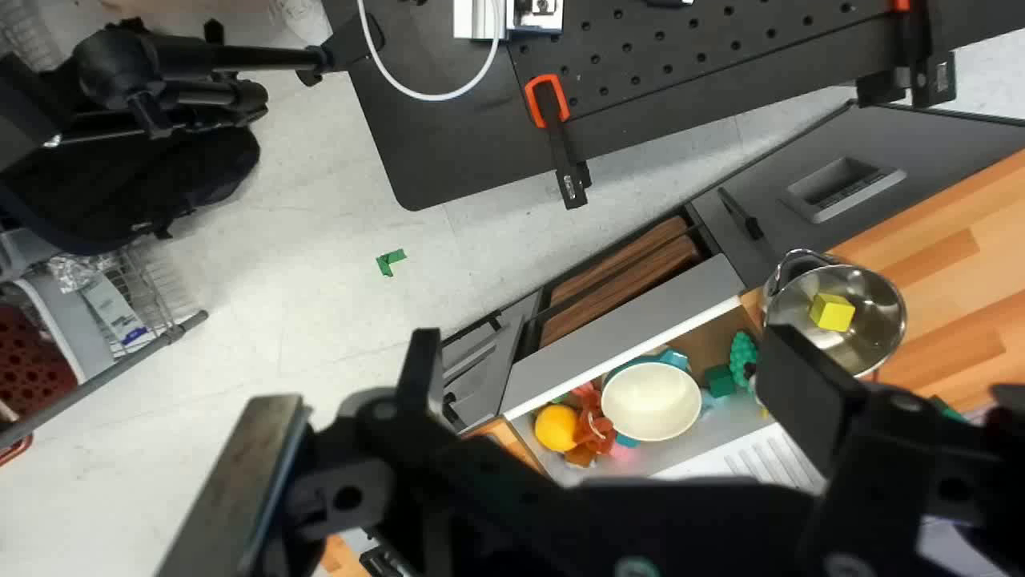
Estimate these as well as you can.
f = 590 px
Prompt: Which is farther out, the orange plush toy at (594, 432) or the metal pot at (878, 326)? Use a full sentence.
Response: Looking at the orange plush toy at (594, 432) and the metal pot at (878, 326), the one further back is the orange plush toy.

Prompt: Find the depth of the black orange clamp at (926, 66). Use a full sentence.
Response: Relative to the camera, the black orange clamp at (926, 66) sits at a depth of 41.9 centimeters.

